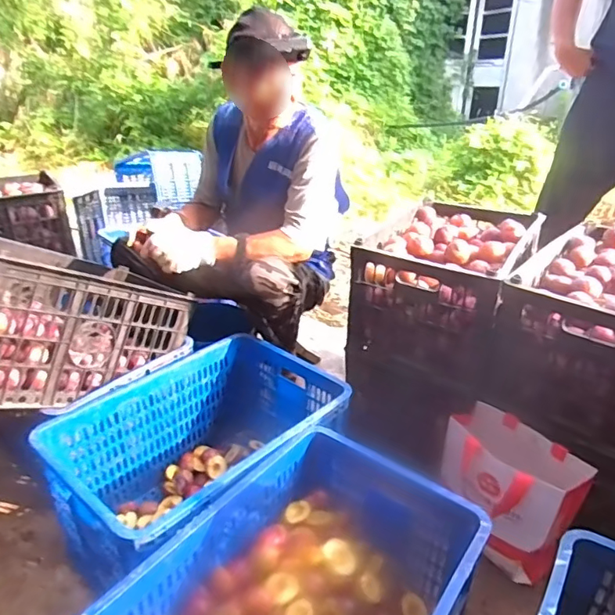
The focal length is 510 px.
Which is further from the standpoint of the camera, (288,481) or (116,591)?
(288,481)

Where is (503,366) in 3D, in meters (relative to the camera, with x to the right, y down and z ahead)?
(0.410, 0.124, 1.062)

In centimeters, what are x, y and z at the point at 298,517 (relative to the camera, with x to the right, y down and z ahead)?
(-1.7, 39.0, 94.3)

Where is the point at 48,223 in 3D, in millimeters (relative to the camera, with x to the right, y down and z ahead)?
(-811, -264, 1592)

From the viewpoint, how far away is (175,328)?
123.5cm

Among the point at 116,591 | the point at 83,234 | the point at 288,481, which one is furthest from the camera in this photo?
the point at 83,234

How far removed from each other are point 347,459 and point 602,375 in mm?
505

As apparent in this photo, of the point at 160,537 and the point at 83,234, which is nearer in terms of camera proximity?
the point at 160,537

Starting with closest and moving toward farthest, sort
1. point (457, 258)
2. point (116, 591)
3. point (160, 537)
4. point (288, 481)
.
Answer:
1. point (116, 591)
2. point (160, 537)
3. point (288, 481)
4. point (457, 258)

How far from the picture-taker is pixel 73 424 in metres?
1.003

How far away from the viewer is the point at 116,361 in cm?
113.8

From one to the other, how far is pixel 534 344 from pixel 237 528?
659 millimetres

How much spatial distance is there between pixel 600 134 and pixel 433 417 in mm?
1139

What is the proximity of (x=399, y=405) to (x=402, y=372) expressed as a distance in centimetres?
8.8

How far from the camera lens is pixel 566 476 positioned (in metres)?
0.970

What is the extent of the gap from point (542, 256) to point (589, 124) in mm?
762

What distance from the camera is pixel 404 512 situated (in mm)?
929

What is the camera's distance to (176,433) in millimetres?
1225

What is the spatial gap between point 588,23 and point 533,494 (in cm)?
139.7

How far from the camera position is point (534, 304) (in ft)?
3.250

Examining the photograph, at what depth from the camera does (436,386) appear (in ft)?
3.855

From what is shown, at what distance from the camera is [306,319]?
2.068 m

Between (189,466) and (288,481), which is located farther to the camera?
(189,466)
